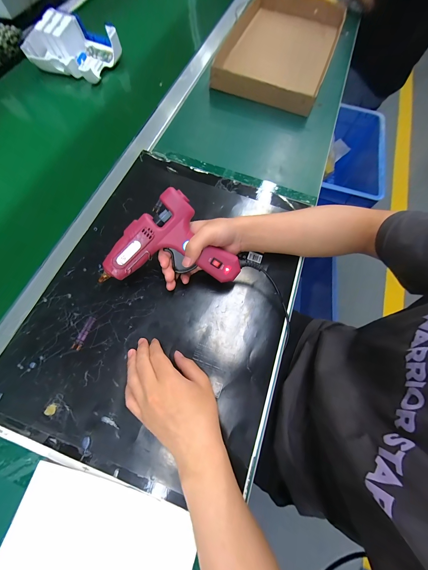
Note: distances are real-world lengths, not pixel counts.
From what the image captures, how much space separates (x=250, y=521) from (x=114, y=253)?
33.7cm

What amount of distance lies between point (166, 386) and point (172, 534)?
29.8 cm

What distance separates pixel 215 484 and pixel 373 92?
1397 millimetres

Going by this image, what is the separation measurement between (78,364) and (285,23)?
1.110m

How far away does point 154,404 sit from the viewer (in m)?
0.247

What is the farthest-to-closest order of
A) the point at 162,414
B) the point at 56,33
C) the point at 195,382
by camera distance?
the point at 56,33 > the point at 195,382 > the point at 162,414

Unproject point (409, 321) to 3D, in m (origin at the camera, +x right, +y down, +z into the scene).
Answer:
(0.242, 0.045, 0.284)

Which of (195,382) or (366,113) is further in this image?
(366,113)

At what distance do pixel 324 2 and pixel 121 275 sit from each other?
3.048 feet

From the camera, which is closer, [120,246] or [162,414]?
[162,414]

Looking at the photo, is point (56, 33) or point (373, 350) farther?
point (56, 33)

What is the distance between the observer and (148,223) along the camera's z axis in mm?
287

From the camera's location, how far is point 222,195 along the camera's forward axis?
42.5cm

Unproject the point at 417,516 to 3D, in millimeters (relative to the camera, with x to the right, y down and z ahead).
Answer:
(150, 170, 173)

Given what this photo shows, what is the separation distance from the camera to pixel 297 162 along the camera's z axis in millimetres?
465

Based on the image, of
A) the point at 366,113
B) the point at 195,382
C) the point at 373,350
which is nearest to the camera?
the point at 195,382

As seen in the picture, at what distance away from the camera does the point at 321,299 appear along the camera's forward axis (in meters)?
0.980

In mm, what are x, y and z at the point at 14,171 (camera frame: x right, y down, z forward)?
(-805, -460, 889)

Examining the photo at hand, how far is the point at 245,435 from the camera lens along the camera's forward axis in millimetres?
294

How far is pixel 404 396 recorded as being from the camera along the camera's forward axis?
9.38 inches

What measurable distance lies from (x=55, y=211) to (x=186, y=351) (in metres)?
1.063

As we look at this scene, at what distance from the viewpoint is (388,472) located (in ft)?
0.676

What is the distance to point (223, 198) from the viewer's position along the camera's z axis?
0.421 metres
